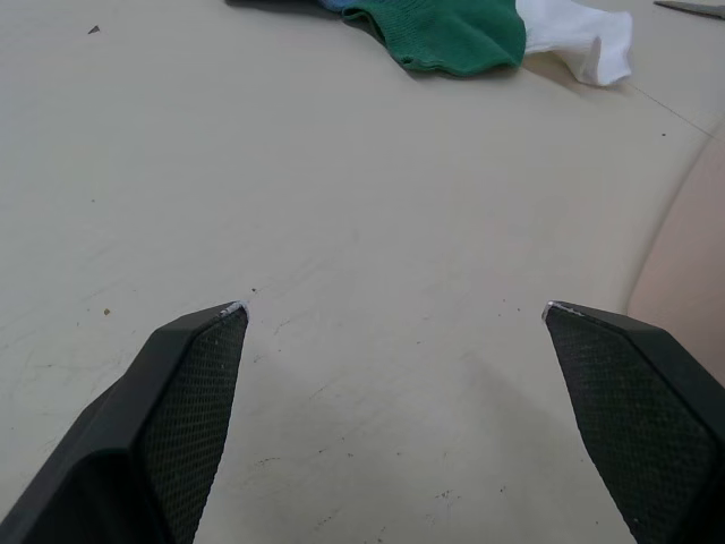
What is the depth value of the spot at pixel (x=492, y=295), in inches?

About 6.7 in.

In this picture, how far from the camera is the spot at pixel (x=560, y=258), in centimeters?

About 18.6 cm.

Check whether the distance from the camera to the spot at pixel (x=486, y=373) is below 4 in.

No.

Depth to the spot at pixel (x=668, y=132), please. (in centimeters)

About 25.3 cm.

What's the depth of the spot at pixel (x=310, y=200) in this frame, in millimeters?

About 176 mm.

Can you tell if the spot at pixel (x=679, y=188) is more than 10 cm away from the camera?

Yes.

